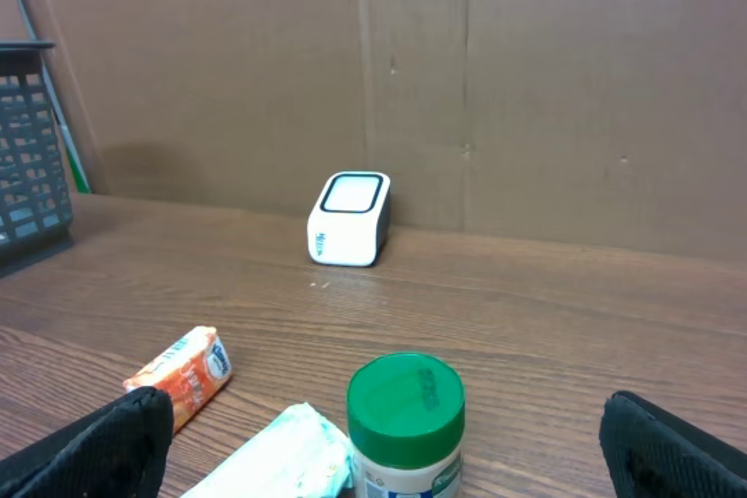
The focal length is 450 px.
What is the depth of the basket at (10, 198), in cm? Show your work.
Actual size ≈ 26.5 cm
Opposite edges: (11, 43), (11, 255)
Apparent size = 255 − 43 = 212 px
Distance from the camera = focal length × actual size / apparent size = 450 × 26.5 / 212 = 56.2 cm
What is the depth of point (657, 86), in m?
0.494
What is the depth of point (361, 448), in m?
0.236
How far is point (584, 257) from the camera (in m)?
0.560
